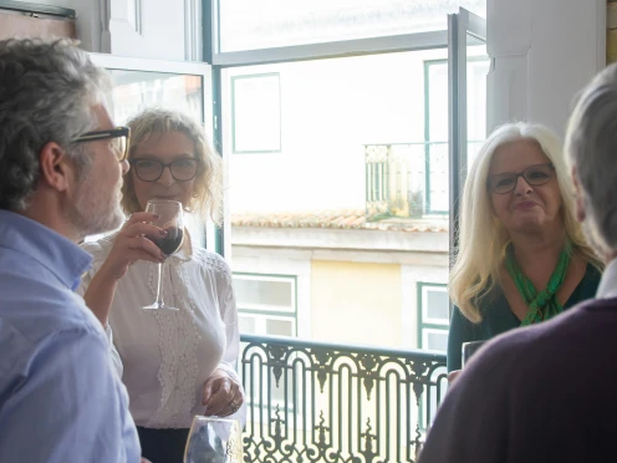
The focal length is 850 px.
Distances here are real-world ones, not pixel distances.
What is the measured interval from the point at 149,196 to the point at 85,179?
3.35ft

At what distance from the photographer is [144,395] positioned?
216cm

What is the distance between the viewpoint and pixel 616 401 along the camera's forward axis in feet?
2.78

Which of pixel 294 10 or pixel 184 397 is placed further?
pixel 294 10

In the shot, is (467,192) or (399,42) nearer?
(467,192)

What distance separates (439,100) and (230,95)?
3.53 feet

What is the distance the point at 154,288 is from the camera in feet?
7.31

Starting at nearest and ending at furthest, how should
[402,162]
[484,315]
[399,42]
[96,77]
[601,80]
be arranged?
[601,80], [96,77], [484,315], [399,42], [402,162]

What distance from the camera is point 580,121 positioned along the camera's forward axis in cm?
93

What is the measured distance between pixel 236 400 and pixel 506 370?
1414 millimetres

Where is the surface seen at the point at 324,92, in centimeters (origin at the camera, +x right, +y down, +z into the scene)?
(10, -90, 558)

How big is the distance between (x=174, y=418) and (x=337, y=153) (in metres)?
3.79

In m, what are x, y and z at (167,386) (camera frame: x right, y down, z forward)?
(-0.36, 0.39, 2.15)

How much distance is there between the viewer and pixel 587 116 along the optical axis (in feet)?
3.02

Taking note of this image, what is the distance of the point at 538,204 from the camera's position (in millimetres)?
2125

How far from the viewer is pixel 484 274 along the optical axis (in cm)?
216

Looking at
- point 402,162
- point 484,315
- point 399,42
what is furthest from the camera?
point 402,162

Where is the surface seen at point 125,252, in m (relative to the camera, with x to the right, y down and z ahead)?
(-0.39, 0.04, 1.80)

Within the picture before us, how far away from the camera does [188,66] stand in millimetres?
4043

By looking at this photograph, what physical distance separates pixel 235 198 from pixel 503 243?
9.30 ft

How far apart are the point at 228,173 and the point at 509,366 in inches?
133

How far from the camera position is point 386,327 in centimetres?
769

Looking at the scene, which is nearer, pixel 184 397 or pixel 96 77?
pixel 96 77
